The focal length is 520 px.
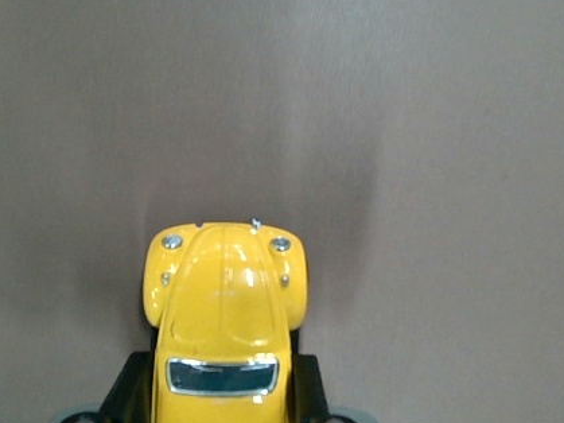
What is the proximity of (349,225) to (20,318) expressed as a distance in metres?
0.11

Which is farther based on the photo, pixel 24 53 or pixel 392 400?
pixel 392 400

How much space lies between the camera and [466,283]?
0.582 feet

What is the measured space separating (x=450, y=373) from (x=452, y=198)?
0.06 m

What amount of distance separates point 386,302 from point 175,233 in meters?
0.07

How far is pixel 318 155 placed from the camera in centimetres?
16.8

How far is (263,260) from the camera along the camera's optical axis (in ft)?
0.46

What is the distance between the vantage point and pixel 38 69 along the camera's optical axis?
6.17 inches

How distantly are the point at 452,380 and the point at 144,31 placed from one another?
0.15 metres

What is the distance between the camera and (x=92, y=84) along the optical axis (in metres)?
0.16

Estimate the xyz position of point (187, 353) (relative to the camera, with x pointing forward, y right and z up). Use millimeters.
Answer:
(130, -24, -35)

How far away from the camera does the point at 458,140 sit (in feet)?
0.56

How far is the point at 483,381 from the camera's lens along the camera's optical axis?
0.18m

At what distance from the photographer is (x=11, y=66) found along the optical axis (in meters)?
0.16

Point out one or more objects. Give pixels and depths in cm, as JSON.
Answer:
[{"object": "yellow beetle car", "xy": [218, 373], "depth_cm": 12.9}]

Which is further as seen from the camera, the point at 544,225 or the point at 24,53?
the point at 544,225

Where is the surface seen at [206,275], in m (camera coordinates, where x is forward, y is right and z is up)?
(0.135, -0.020, -0.016)
